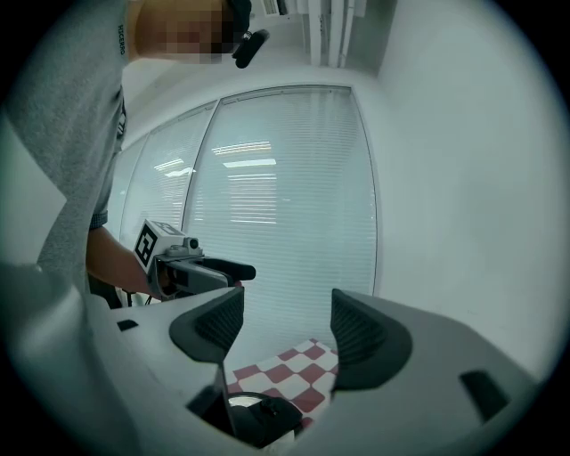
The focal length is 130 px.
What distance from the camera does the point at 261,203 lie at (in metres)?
0.66

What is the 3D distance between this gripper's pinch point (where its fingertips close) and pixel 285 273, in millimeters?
521

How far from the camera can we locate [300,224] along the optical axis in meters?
0.62

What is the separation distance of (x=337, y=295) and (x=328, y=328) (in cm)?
64.9

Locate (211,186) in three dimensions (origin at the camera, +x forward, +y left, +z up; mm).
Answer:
(727, 442, 232)

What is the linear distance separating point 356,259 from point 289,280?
318mm

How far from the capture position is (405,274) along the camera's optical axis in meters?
0.49

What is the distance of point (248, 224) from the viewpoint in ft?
2.16

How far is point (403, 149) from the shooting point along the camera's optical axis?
1.839ft

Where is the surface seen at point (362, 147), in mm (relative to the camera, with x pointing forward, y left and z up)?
(620, -413, 427)

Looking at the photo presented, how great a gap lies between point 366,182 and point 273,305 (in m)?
0.75

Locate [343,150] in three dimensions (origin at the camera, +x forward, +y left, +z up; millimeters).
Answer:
(635, -305, 403)

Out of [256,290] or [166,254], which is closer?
[166,254]

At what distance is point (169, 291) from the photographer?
14.7cm

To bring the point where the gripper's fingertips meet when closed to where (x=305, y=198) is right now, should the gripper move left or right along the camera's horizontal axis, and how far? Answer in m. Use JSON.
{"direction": "right", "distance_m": 0.101}

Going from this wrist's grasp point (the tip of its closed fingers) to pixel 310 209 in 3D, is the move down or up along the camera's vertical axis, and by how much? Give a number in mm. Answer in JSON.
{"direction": "up", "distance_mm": 128}

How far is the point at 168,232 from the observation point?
0.18 m

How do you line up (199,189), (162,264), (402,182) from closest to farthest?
(162,264)
(402,182)
(199,189)

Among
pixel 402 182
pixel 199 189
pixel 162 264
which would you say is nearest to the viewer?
pixel 162 264

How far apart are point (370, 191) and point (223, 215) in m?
0.76

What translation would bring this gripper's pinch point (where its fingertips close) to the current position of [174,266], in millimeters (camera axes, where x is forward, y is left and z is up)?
(32, 135, 1)

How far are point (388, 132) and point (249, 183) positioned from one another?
2.837ft

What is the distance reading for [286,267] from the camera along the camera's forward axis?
0.60 meters

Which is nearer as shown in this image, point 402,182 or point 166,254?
point 166,254

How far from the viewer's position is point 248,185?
0.69 metres

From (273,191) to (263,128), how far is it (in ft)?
1.47

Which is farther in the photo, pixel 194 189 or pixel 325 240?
pixel 194 189
